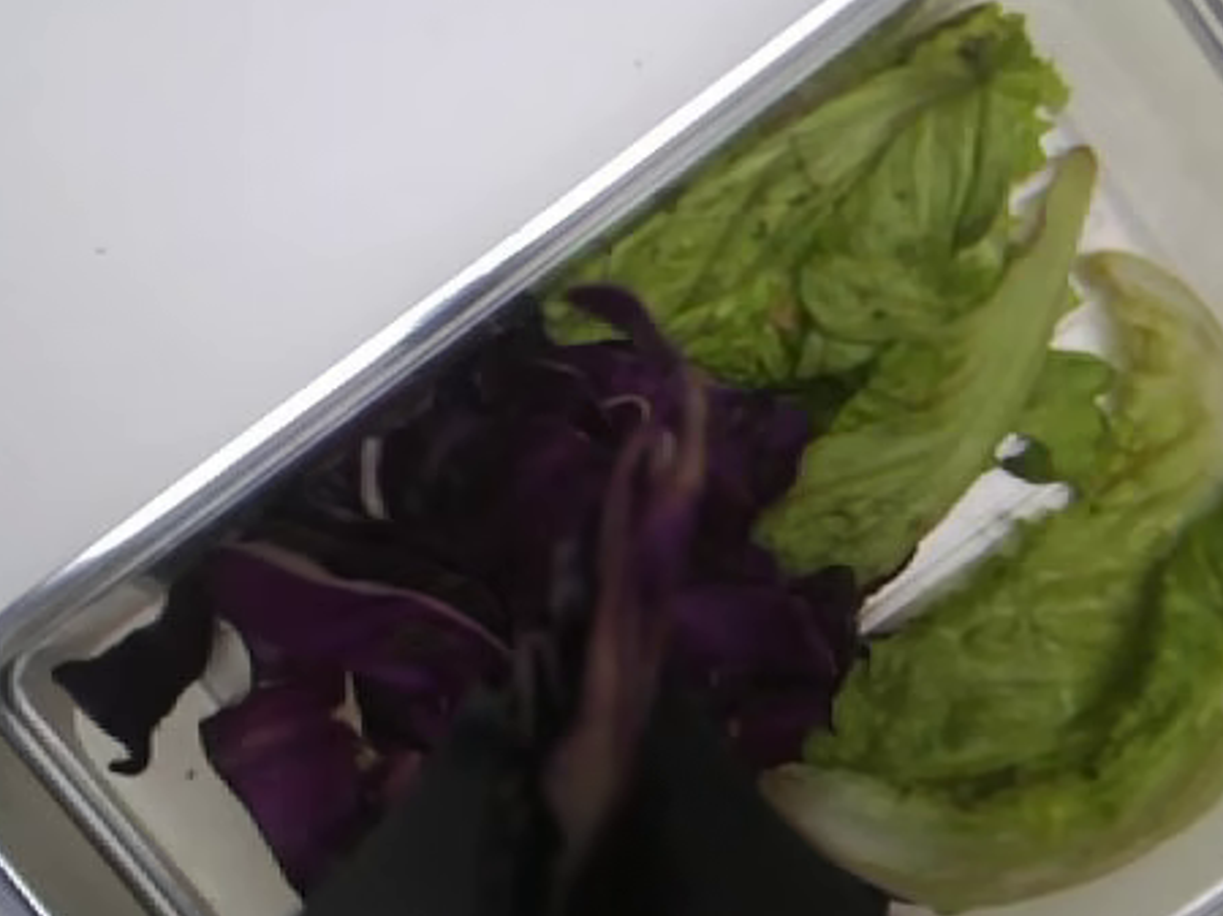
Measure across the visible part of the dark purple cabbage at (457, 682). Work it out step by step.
True size ~ 10.7 cm
Edge pixels: (258, 828), (807, 428)
Size in the image = sqrt((807 - 258)**2 + (828 - 428)**2) = 679 px
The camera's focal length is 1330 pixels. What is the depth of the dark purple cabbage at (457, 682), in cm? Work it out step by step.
Depth = focal length * true size / size in the image = 1330 * 10.7 / 679 = 21.0 cm
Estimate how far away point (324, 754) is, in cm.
21.2
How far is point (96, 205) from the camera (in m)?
0.229
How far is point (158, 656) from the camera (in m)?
0.213
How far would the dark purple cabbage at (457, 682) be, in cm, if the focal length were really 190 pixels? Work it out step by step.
Depth = focal length * true size / size in the image = 190 * 10.7 / 679 = 3.0 cm
